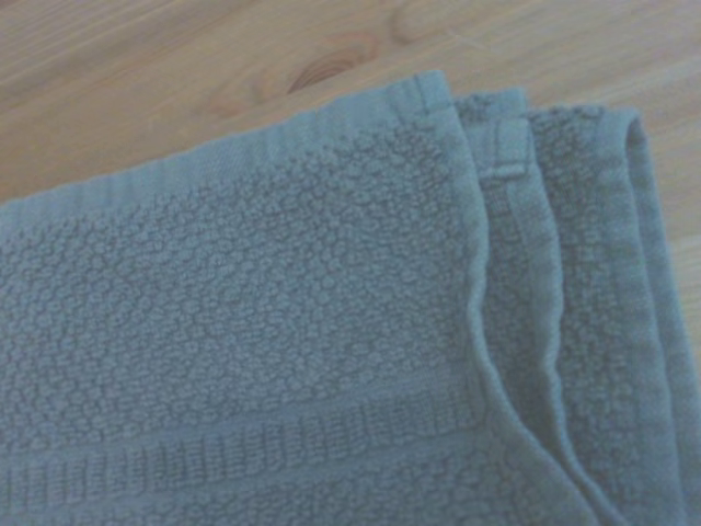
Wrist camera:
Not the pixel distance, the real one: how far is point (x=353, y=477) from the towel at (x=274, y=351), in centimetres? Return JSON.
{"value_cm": 4.4}
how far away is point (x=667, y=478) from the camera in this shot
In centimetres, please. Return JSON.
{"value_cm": 16.4}
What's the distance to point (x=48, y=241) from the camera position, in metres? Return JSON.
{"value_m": 0.241}
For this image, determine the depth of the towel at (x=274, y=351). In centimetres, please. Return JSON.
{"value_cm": 20.4}
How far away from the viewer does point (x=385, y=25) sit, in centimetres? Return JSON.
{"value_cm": 23.3}
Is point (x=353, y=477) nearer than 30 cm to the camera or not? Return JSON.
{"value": true}
